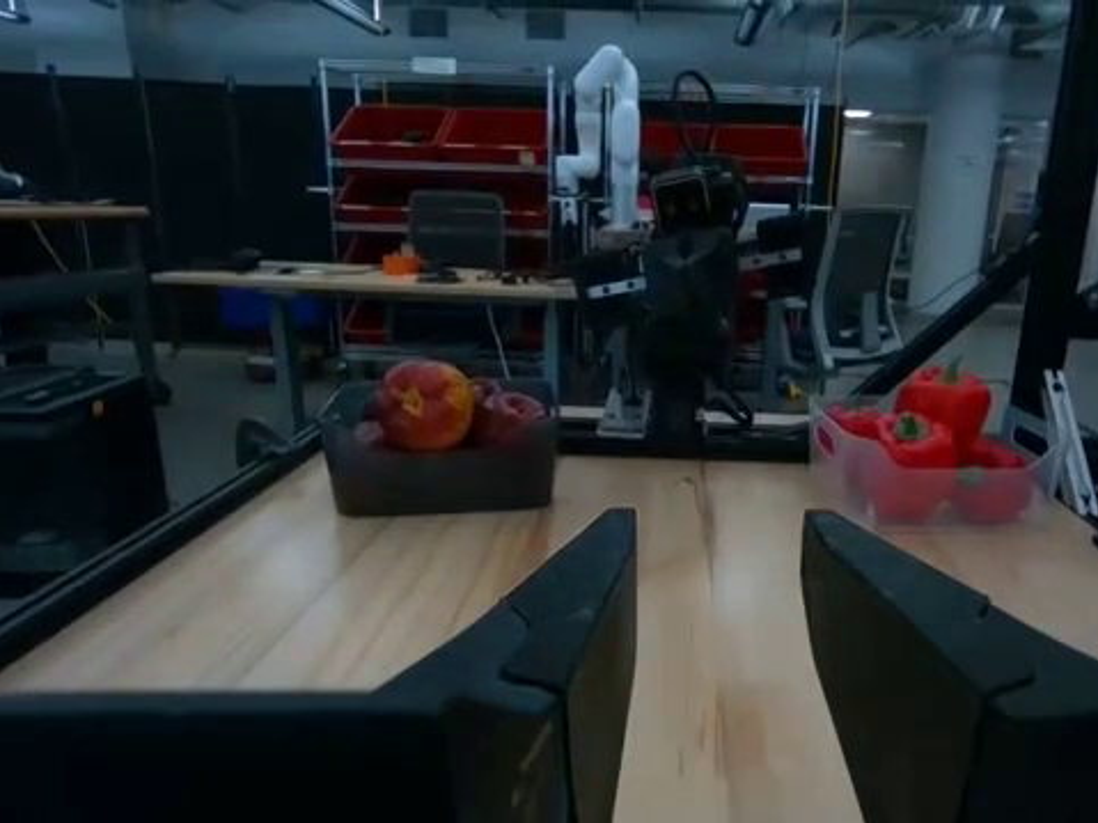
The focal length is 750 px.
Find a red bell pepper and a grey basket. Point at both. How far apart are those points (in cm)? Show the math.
Red bell pepper: at (940, 393), depth ≈ 62.9 cm
Grey basket: at (466, 480), depth ≈ 60.3 cm
Offset in the image plane ≈ 40.2 cm
Depth offset = 62.9 − 60.3 = 2.6 cm
Distance = √(offset in the image plane² + depth offset²) = √(40.2² + 2.6²) = 40.3 cm
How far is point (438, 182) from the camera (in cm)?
361.6
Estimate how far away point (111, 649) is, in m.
0.416
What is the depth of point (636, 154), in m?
2.533
